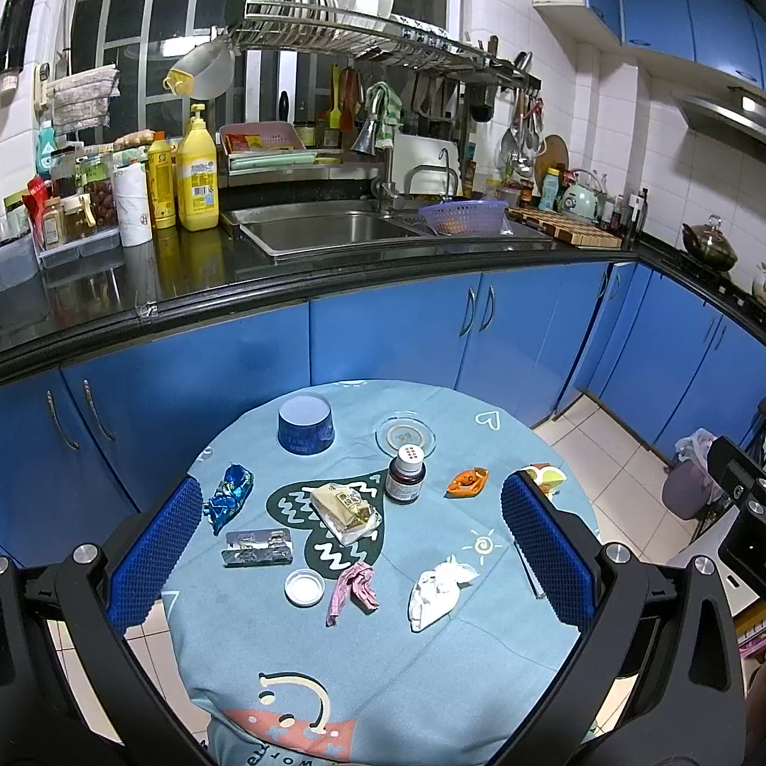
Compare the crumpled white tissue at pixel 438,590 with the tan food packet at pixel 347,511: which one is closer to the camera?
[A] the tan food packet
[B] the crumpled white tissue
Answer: B
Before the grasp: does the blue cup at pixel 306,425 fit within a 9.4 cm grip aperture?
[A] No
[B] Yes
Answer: B
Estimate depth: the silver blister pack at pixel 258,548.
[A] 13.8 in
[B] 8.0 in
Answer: A
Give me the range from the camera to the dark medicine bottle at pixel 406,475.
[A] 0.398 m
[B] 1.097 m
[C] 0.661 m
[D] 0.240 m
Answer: A
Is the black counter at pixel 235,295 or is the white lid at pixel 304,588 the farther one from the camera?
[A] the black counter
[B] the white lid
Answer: A
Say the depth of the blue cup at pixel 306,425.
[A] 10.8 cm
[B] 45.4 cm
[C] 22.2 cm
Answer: B
